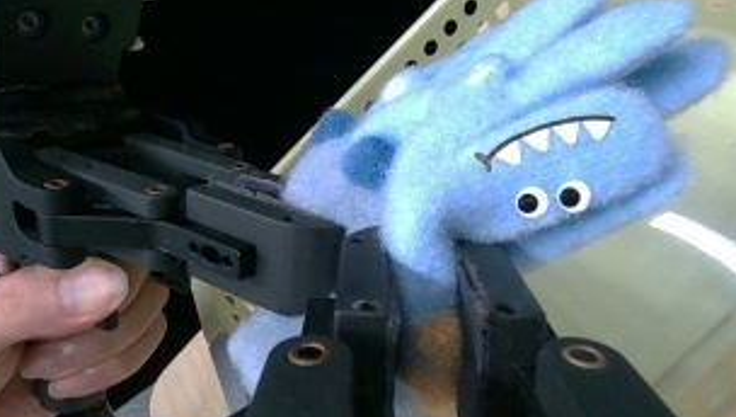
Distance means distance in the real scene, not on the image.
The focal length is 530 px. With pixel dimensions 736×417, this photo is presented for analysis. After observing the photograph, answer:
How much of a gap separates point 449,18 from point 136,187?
0.208m

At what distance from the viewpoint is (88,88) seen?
17.7cm

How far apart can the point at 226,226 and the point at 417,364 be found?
59mm

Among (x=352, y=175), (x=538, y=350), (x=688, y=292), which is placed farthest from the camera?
(x=688, y=292)

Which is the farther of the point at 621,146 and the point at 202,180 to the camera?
the point at 202,180

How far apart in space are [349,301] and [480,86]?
4.7 cm

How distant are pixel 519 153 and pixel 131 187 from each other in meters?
0.091

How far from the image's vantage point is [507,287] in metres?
0.078

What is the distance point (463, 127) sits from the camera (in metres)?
0.095

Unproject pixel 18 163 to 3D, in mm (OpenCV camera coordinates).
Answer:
(-87, -11, 130)

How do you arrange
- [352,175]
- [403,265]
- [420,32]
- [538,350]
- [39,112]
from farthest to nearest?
[420,32] → [39,112] → [352,175] → [403,265] → [538,350]

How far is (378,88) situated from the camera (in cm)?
28.4

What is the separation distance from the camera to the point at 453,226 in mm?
93

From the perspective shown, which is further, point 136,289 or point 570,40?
point 136,289

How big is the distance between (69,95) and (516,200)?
14.9 cm

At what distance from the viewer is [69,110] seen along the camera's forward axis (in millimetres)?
165

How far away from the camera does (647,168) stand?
0.083 metres

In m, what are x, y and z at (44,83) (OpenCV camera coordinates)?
(-0.102, -0.039, 0.166)

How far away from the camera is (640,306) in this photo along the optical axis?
221 millimetres

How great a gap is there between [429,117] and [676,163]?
42mm

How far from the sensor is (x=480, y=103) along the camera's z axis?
9.5cm

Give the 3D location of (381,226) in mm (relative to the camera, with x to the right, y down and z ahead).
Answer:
(3, 3, 100)

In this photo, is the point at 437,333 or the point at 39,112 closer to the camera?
the point at 437,333
